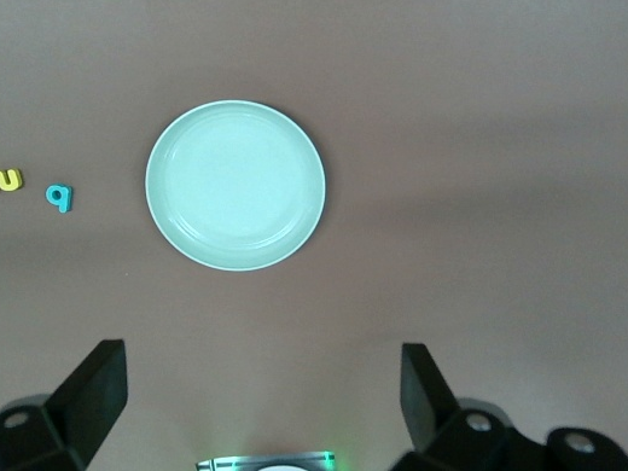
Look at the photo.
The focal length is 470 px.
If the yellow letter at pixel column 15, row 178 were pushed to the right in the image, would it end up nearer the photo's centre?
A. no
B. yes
B. yes
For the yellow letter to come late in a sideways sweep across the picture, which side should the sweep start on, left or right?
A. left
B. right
B. right
